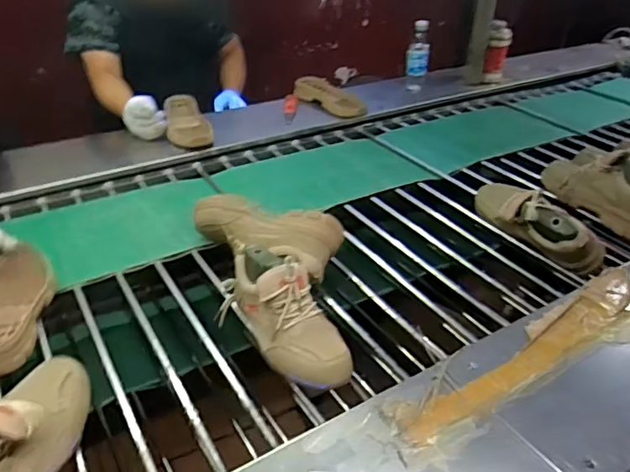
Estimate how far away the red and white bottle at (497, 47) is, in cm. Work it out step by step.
Endpoints: (503, 20), (491, 83)
Physical span ≈ 21.2 cm
Span in the image = √((503 - 491)² + (83 - 20)²) = 64 px
Focal length ≈ 540 px
Distance = focal length × physical span / span in the image = 540 × 21.2 / 64 = 178.9 cm
